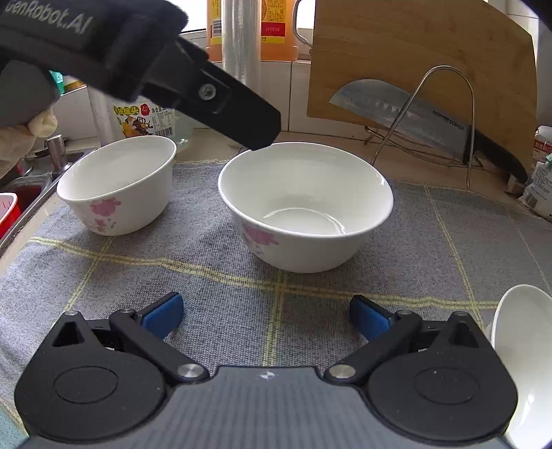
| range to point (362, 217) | 17.5 cm |
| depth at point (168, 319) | 11.8 cm |
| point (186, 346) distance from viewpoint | 13.4 cm |
